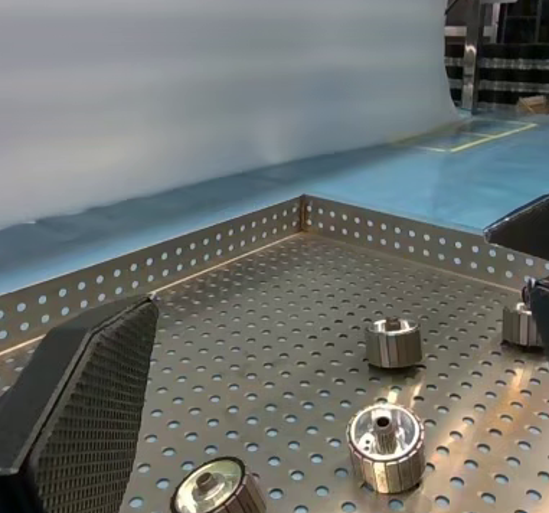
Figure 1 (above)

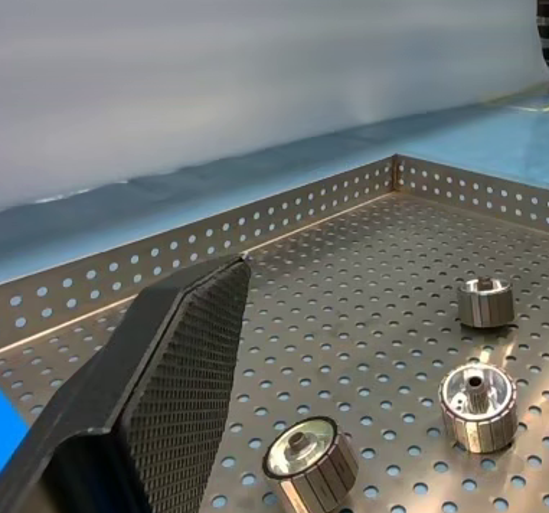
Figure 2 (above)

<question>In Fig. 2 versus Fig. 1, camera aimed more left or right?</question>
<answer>left</answer>
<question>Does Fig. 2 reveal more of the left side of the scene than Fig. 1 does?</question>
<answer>yes</answer>
